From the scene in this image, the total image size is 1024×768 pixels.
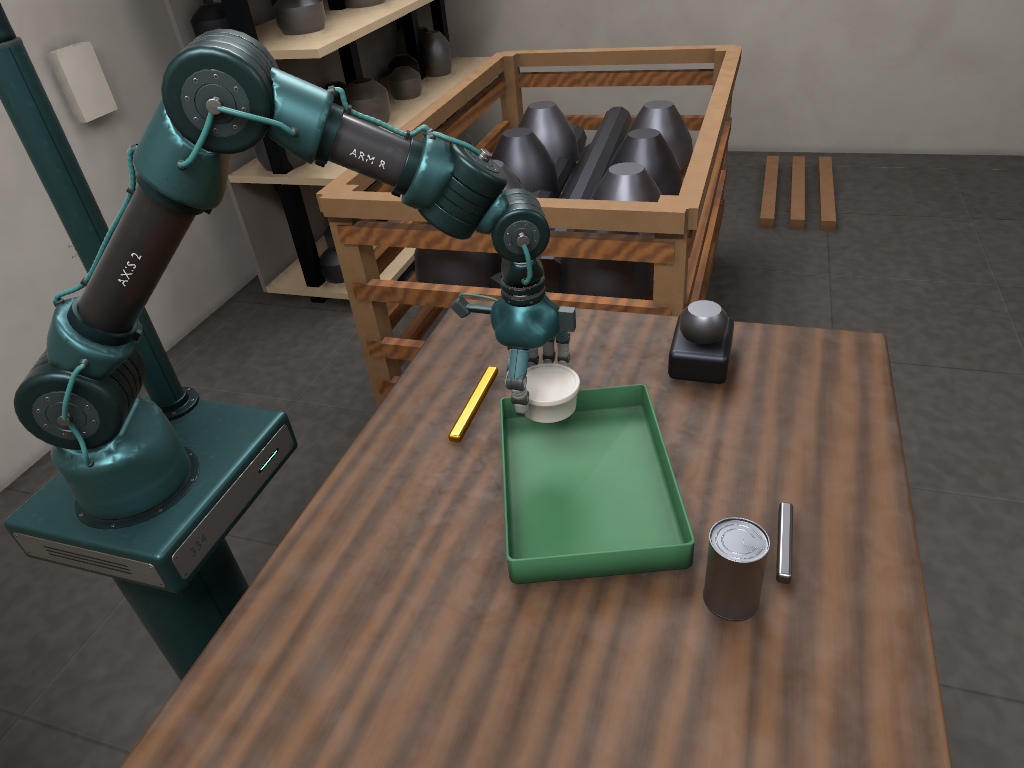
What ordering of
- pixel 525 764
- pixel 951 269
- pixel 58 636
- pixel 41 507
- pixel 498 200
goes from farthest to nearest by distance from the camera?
1. pixel 951 269
2. pixel 58 636
3. pixel 41 507
4. pixel 498 200
5. pixel 525 764

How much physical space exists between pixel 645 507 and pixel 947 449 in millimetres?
1507

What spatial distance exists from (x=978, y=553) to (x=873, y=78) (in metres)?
2.835

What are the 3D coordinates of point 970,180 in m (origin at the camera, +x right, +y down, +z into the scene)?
(2.237, -0.993, 3.508)

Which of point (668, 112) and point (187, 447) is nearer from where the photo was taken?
point (187, 447)

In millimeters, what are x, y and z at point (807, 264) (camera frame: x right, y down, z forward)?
(1235, -499, 3005)

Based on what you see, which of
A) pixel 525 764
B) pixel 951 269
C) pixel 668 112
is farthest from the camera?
pixel 951 269

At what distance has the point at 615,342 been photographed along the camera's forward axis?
1364 millimetres

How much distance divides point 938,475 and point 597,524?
1466 mm

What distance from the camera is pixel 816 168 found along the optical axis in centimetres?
380.2

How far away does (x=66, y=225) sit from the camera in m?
1.002

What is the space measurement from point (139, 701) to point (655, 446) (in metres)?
1.386

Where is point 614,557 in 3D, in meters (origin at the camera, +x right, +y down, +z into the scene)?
(0.130, 0.220, 0.910)

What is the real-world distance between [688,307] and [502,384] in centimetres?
35.1

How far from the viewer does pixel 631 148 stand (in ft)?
7.355

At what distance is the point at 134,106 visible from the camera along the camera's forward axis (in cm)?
264.4

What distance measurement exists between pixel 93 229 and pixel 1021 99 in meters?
4.177

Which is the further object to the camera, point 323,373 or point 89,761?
point 323,373

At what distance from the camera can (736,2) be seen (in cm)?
367.0

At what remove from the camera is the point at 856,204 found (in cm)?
341.4

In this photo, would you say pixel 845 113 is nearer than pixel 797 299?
No

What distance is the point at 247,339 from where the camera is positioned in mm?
2943

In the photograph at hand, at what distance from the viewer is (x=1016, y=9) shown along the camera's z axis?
10.971 ft
